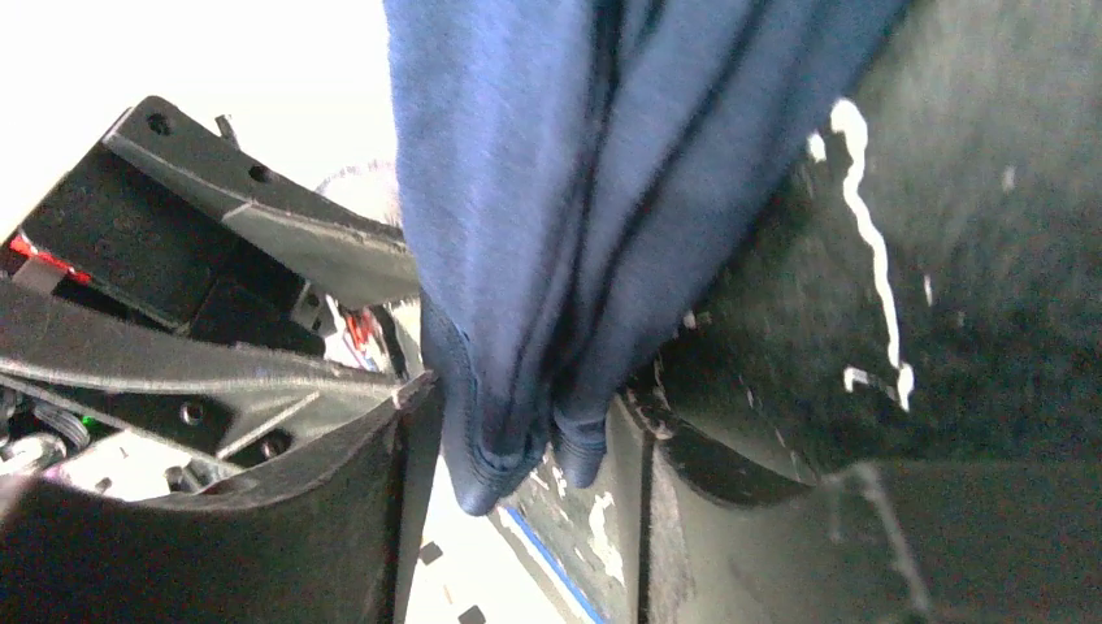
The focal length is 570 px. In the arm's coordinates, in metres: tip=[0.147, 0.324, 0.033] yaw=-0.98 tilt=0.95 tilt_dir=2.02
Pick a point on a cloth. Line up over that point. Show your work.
Cloth: pixel (606, 122)
Spot straight below the gripper: (587, 347)
Gap right in the image ≈ 0.017 m
Gap up in the image ≈ 0.077 m
Image right, in the arm's axes = (cos(yaw), sin(yaw)) = (cos(-0.98), sin(-0.98)) = (0.557, -0.830)
Image up, in the arm's axes = (-sin(yaw), cos(yaw)) = (0.830, 0.557)
Move = gap right × image right + gap up × image up = 0.017 × (0.557, -0.830) + 0.077 × (0.830, 0.557) = (0.073, 0.029) m
New position = tip + move = (0.147, 0.324) + (0.073, 0.029) = (0.220, 0.353) m
Distance to move = √(0.073² + 0.029²) = 0.079 m
Lined up before moving (within 0.02 m)? 0.079 ≥ 0.02, so no
